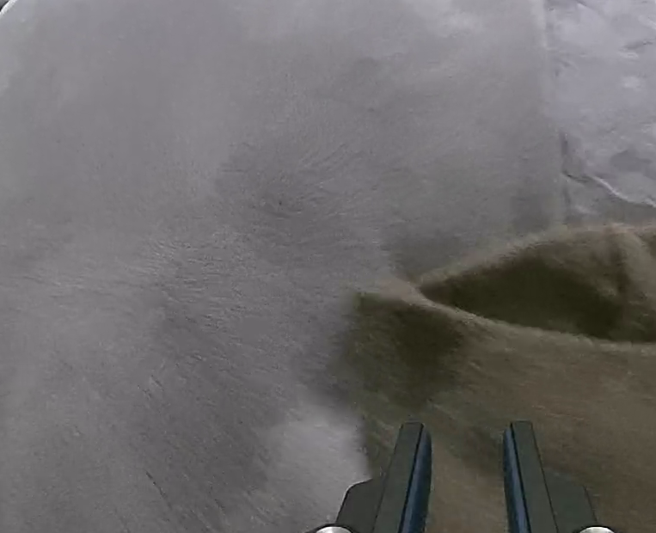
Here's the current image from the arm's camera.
1. Compare the depth of pixel (368, 454) and pixel (93, 206); which is closer to the camera? Reply in plain English.
Closer: pixel (368, 454)
2. Let me know the depth of pixel (15, 370). Reply in plain English.
Estimated at 7.2 in.
3. How long would a straight line from pixel (15, 370) to pixel (93, 206) be? Reply in plain English.
My estimate is 2.9 in.
4. In this picture, how far from the camera is pixel (74, 421)? Reply in plain English.
It's roughly 6.5 in from the lens.
5. Guess how far pixel (61, 316) is from the lens. Reply in plain English.
Around 7.3 in.
